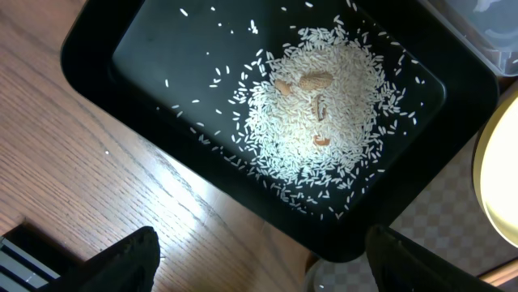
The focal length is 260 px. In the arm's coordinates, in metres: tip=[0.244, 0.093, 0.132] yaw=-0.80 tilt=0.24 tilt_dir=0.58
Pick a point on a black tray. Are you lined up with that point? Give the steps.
Black tray: at (117, 68)
Where the gripper would land: (253, 150)
Offset right in the image: about -0.112 m
Offset up in the image: about 0.070 m
Image right, in the arm's axes = (cos(yaw), sin(yaw)) = (cos(-0.80), sin(-0.80)) = (0.697, -0.717)
Image up, in the arm's axes = (-sin(yaw), cos(yaw)) = (0.717, 0.697)
Move = offset right * image right + offset up * image up = -0.112 * (0.697, -0.717) + 0.070 * (0.717, 0.697) = (-0.028, 0.129) m
Goal = tip + move = (0.244, 0.093) + (-0.028, 0.129) = (0.216, 0.222) m
Length of the move = sqrt((-0.028)^2 + 0.129^2) = 0.132 m
Lined up (within 0.02 m)? 0.132 >= 0.02, so no
